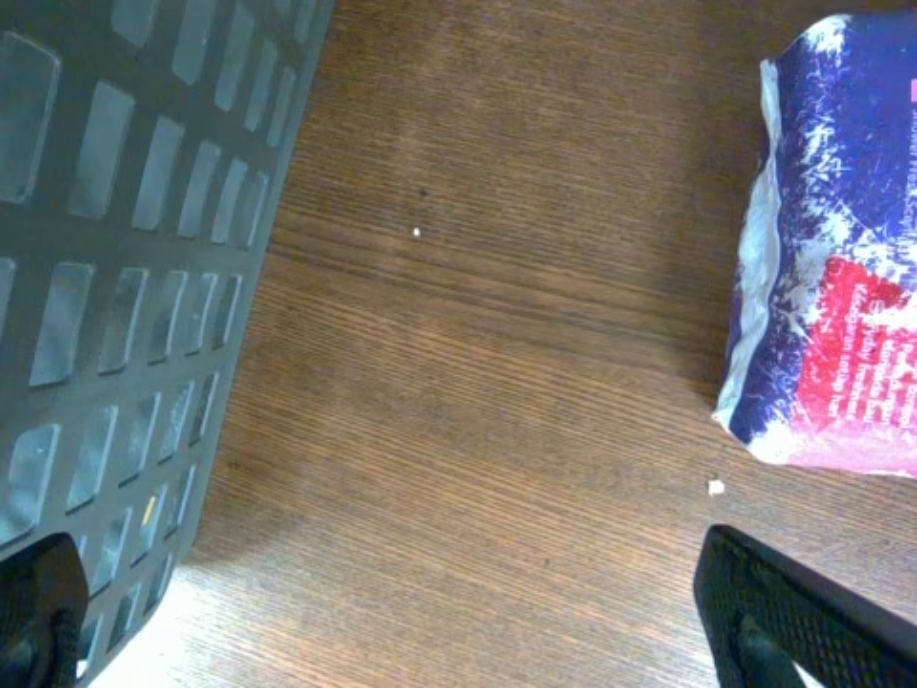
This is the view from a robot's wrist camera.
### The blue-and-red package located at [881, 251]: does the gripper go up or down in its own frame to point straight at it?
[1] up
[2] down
1

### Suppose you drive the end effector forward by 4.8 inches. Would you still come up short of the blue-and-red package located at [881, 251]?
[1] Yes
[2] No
2

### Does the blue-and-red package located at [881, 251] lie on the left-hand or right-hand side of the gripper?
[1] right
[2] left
1

